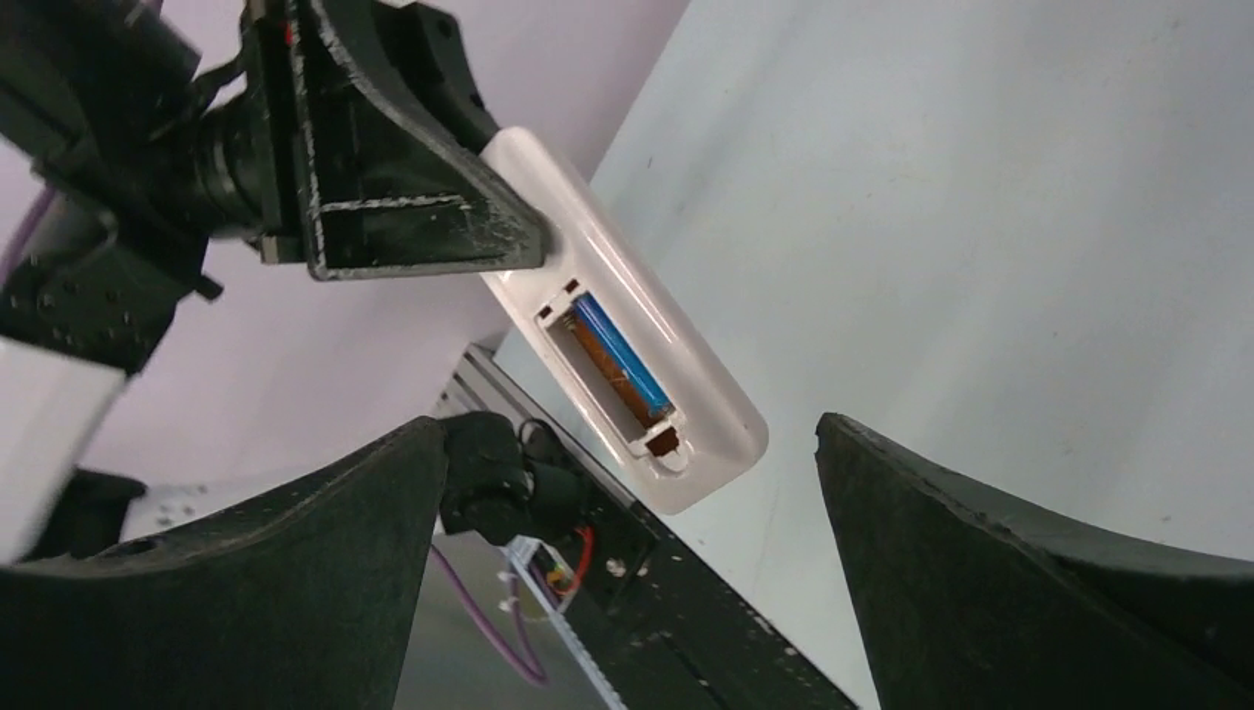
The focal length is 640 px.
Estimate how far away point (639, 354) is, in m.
0.19
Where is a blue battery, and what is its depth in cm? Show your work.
Location: (589, 311)
Opposite edges: (579, 298), (663, 411)
Size in the image = √((663 − 579)² + (411 − 298)²) = 141 px
Real size ≈ 4.3 cm
Depth = focal length × real size / size in the image = 640 × 4.3 / 141 = 19.5 cm
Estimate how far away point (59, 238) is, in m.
0.26
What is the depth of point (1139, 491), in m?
0.30
